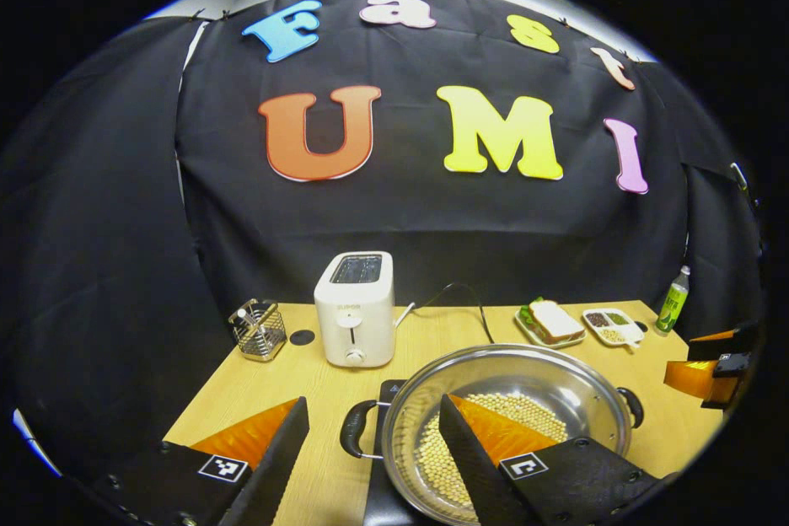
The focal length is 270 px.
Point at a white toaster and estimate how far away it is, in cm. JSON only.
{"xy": [356, 291], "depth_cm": 39.7}
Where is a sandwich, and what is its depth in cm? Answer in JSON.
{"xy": [546, 320], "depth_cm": 47.7}
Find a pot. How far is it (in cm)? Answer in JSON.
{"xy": [532, 371], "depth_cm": 29.6}
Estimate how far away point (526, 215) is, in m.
0.59
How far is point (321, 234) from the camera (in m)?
0.63
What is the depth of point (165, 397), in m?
0.52
